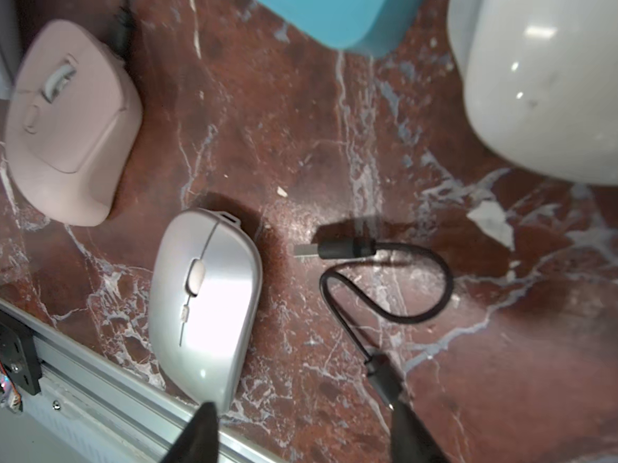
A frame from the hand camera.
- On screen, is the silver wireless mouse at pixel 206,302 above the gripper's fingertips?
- Yes.
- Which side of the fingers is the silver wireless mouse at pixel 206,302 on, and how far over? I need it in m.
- Probably 0.043 metres to the left.
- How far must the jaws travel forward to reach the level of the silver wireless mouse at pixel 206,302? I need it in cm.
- About 6.2 centimetres, forward only.
